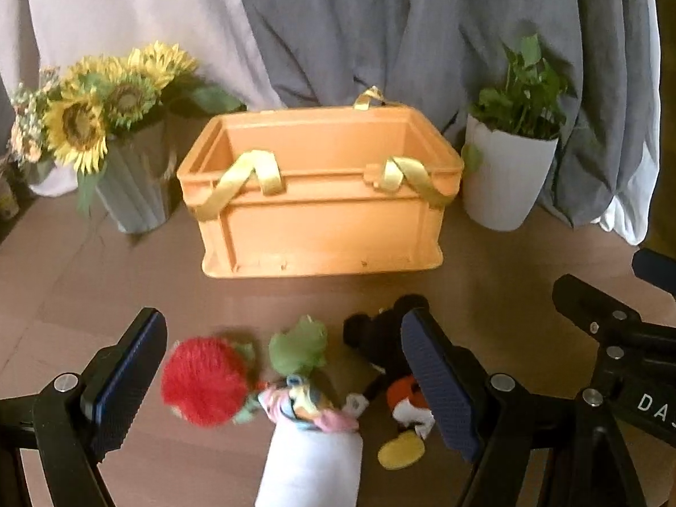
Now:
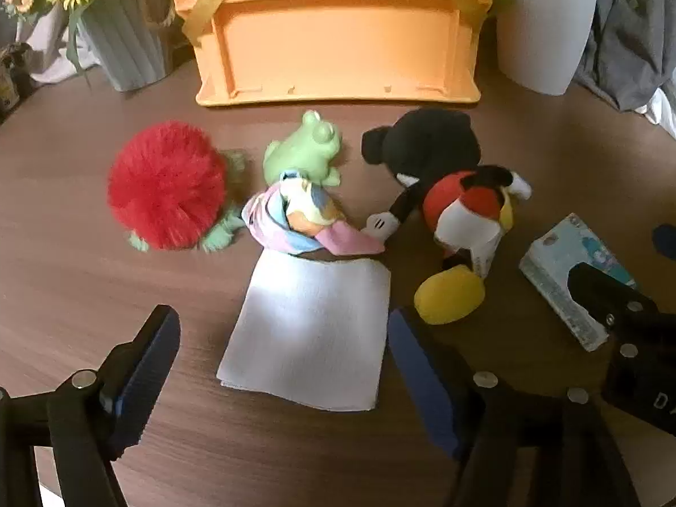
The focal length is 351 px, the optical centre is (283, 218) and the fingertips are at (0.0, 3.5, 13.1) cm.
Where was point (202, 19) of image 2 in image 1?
[210, 213]
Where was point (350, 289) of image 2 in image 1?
[336, 453]
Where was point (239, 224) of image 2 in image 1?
[257, 405]
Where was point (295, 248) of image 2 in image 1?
[299, 425]
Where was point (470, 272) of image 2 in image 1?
[415, 436]
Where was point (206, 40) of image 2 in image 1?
[211, 224]
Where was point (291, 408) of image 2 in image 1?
out of view
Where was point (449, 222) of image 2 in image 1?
[402, 409]
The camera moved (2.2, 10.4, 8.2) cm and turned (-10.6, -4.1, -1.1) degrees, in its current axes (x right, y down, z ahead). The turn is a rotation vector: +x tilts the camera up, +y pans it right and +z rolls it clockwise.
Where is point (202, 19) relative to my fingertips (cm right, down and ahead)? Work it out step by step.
Match in image 1: (210, 213)
Lens distortion: too large to triangulate
Estimated depth ≈ 26.5 cm
Right of the camera ≈ -7.1 cm
Down from the camera ≈ -17.4 cm
Offset = (right, down, depth) - fingertips = (-7.1, -17.4, 26.5) - (0.0, 3.5, 13.1) = (-7.1, -20.9, 13.4) cm
Between the fingers? no
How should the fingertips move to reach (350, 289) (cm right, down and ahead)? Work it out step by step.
Match in image 1: (336, 453)
Lens distortion: too large to triangulate
Estimated depth ≈ 17.3 cm
Right of the camera = (x - centre x) × depth / focal length = (350 - 283) × 17.3 / 351 = 3.3 cm
Down from the camera = (y - centre y) × depth / focal length = (289 - 218) × 17.3 / 351 = 3.5 cm
Offset = (right, down, depth) - fingertips = (3.3, 3.5, 17.3) - (0.0, 3.5, 13.1) = (3.3, 0.0, 4.2) cm
Between the fingers? no
